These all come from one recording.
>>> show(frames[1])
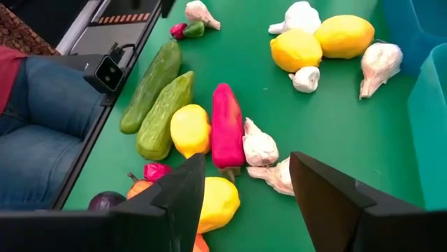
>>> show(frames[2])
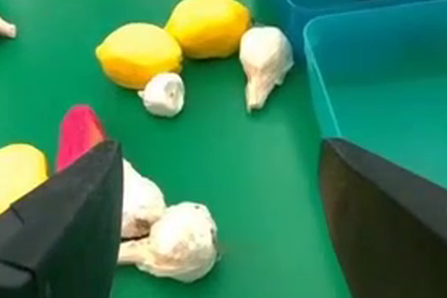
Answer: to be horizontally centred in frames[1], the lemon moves left.
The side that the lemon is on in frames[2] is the left.
